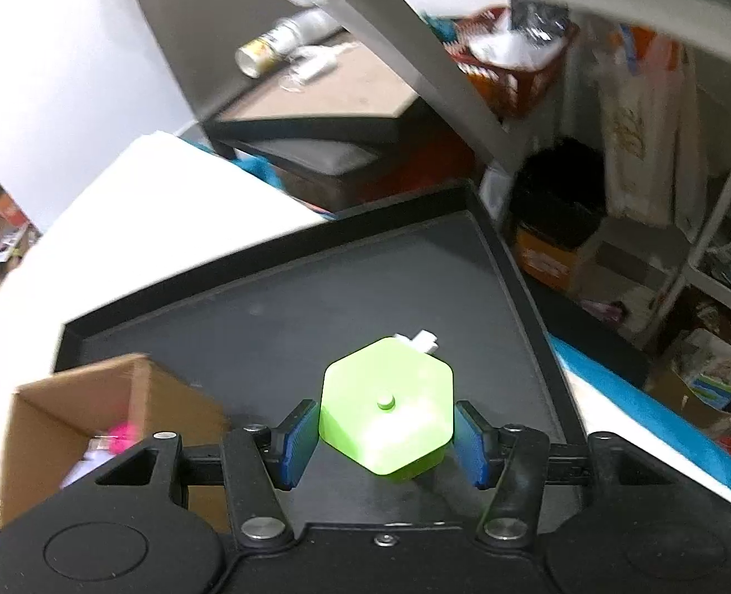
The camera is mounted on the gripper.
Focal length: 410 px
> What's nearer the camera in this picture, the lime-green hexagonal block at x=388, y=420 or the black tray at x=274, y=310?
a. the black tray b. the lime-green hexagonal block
b. the lime-green hexagonal block
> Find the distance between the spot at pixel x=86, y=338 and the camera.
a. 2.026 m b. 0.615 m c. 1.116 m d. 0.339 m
d. 0.339 m
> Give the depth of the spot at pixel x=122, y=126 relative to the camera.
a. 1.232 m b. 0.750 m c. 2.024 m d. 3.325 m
a. 1.232 m
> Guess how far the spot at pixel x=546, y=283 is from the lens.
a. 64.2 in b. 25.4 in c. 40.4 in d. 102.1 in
b. 25.4 in
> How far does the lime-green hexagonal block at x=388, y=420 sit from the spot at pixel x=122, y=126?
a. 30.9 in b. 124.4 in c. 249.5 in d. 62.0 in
d. 62.0 in
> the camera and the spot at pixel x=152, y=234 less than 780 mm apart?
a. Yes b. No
a. Yes
